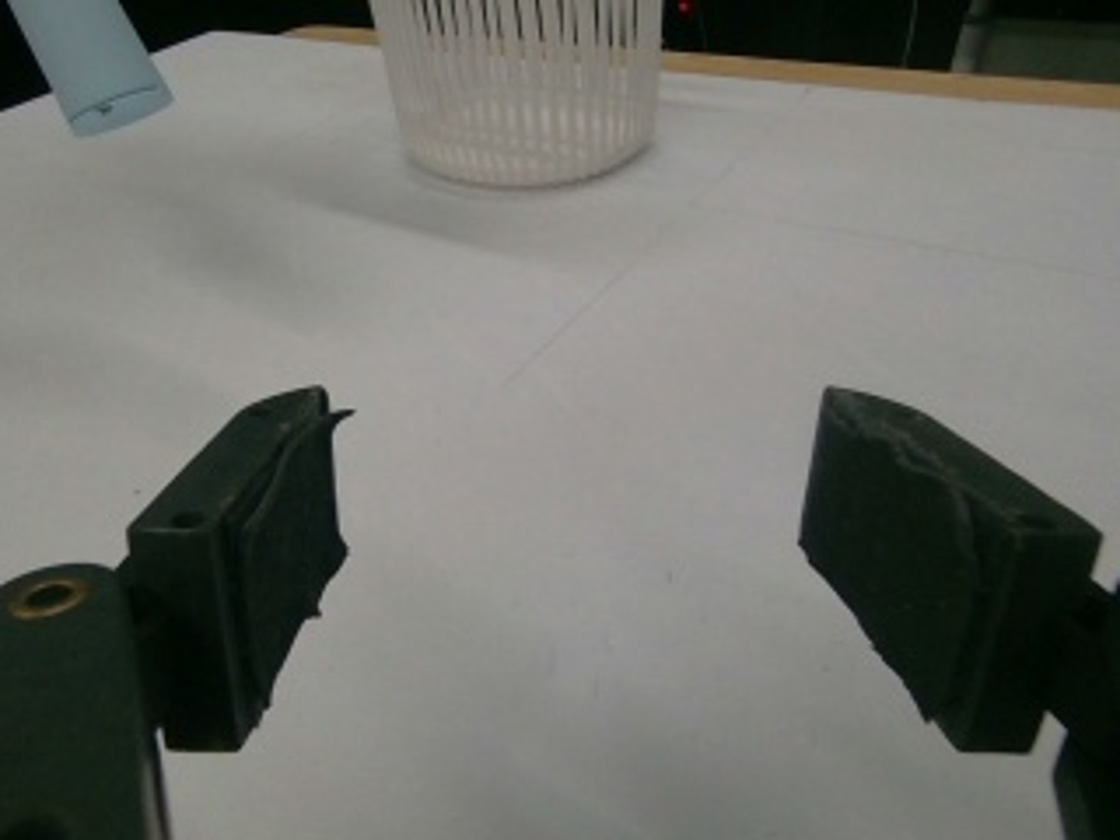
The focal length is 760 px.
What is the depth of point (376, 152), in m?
0.392
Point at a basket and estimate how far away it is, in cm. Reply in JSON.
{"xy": [523, 89], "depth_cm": 30.3}
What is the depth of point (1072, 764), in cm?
6.8
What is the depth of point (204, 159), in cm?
41.4
